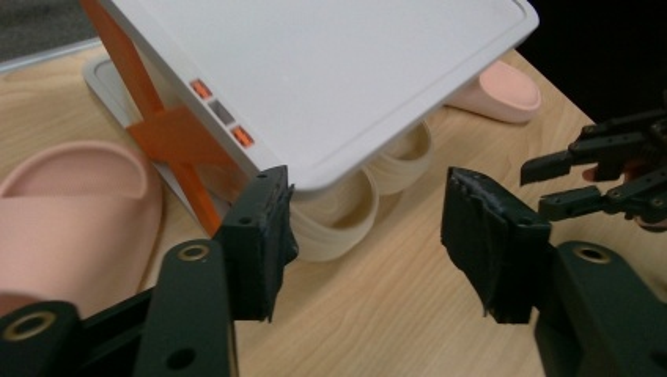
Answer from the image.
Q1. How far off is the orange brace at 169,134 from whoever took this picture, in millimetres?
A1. About 193 millimetres.

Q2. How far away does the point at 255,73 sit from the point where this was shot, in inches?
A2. About 5.9 inches.

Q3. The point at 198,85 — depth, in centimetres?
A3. About 13.6 centimetres.

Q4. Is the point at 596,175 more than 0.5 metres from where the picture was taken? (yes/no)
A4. No.

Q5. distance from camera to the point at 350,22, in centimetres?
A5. About 18.2 centimetres.

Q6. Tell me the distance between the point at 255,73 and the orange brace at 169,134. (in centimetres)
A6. About 7.6 centimetres.

